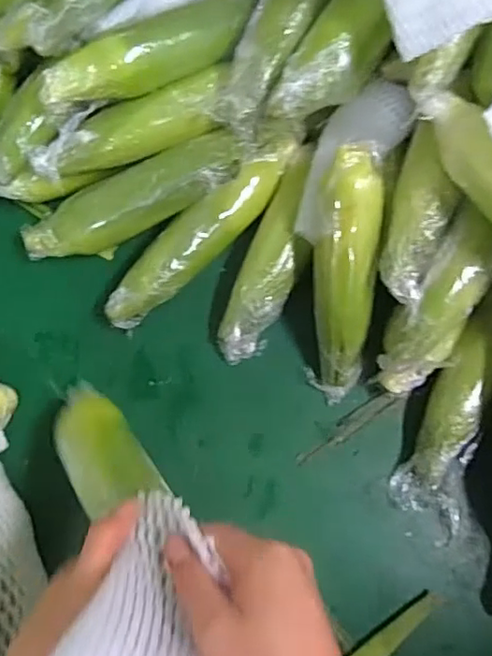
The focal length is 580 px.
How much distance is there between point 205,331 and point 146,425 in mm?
103

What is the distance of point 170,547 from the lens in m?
0.341

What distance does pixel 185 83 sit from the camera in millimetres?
498

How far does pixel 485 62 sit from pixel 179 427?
408 millimetres

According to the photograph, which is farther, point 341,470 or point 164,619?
point 341,470

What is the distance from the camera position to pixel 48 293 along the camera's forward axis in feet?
1.861

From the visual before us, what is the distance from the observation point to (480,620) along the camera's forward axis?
1.739ft

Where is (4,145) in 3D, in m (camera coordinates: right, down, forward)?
(-0.213, -0.161, 0.492)

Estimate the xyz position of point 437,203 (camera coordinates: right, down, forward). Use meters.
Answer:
(0.154, -0.101, 0.471)

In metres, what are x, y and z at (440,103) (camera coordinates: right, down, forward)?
(0.151, -0.176, 0.447)

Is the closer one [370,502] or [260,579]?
[260,579]

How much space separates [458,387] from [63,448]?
337 mm

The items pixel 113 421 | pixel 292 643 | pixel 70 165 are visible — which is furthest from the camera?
pixel 70 165

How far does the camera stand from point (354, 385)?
552 mm

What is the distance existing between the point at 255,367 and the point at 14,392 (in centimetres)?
22.1

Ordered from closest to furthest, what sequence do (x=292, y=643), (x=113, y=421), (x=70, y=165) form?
(x=292, y=643)
(x=113, y=421)
(x=70, y=165)

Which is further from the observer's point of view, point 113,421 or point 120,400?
point 120,400

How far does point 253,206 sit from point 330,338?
5.60 inches

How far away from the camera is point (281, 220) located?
0.536 m

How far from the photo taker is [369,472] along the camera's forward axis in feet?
1.796

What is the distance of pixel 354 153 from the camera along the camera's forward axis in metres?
0.475

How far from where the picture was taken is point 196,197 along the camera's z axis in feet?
1.717

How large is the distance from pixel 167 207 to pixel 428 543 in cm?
37.5
